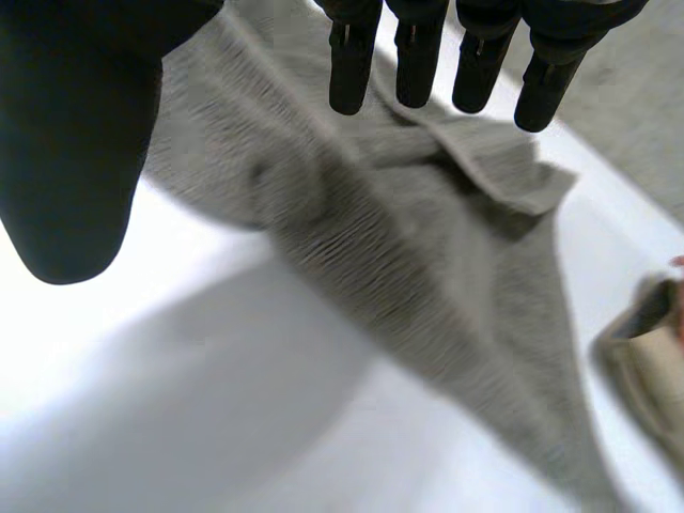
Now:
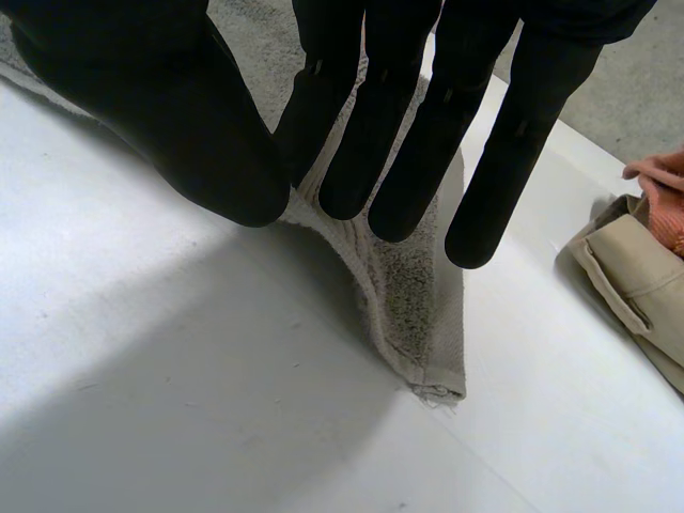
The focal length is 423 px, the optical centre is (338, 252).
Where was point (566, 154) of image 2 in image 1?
[618, 221]
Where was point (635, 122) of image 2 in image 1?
out of view
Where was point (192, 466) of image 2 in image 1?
out of view
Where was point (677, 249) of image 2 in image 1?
out of view
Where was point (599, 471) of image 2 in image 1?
out of view
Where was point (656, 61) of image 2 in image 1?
out of view
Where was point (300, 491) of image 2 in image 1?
out of view
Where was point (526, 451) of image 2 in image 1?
out of view
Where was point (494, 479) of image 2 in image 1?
out of view
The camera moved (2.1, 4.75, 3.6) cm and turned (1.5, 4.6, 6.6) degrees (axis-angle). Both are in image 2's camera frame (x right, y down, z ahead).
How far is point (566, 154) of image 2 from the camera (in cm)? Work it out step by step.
Same point in image 1: (618, 221)
Lens distortion: small
Corrected for the turn = (618, 221) rotated by (-1.5, -4.6, -6.6) degrees = (567, 205)
Parallax in y = 205 - 154 = 51 px
Pixels from centre = 205 - 252 = -47 px
Depth = (focal length × move down - pixels from centre × move ahead) / parallax = (423 × 4.75 - (-47) × 3.6) / 51 = (2009.25 - (-169.2)) / 51 = 2178.45 / 51 = 42.7 cm
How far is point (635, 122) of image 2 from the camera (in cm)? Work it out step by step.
Same point in image 1: out of view, so can't triangulate
Depth ≈ 51.3 cm
